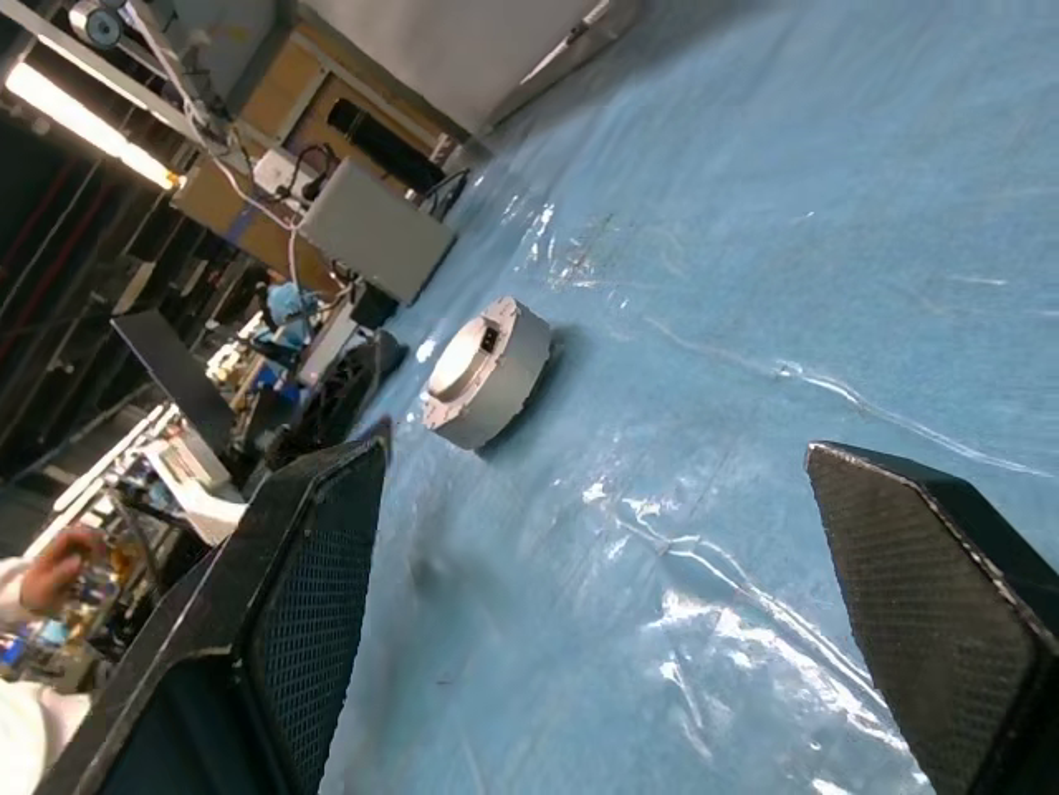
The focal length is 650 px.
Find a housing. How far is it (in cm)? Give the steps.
Position in the image: (483, 373)
Edge pixels: (444, 437), (529, 309)
Apparent span = √((529 − 444)² + (437 − 309)²) = 154 px
Actual span ≈ 8.2 cm
Distance = focal length × actual span ÷ apparent span = 650 × 8.2 ÷ 154 = 34.6 cm
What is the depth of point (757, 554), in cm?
17.2
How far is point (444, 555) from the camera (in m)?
0.339
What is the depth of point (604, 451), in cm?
26.3
